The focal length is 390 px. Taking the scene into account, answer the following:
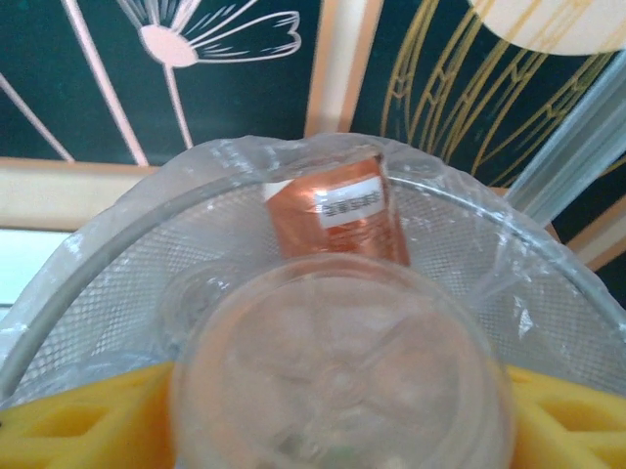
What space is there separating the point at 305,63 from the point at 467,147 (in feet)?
0.63

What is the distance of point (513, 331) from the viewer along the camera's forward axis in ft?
0.65

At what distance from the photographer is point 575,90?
1.136ft

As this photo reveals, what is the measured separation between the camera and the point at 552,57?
0.32m

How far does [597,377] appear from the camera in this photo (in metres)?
0.17

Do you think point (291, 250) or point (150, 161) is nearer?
point (291, 250)

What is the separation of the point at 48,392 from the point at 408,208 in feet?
0.55

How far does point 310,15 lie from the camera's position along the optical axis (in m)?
0.28

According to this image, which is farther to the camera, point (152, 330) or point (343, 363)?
point (152, 330)

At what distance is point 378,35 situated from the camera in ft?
0.98

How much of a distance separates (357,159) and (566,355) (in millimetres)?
137

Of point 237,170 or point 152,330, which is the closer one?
point 152,330

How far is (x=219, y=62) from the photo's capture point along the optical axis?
0.31m

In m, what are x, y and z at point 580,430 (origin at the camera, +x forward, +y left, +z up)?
(0.070, -0.049, -0.035)

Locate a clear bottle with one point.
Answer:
(341, 370)

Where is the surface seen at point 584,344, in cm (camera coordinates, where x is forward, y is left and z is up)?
(17.7, -12.6, -4.9)

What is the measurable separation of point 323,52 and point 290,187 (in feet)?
0.67

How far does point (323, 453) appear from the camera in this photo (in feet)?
0.23
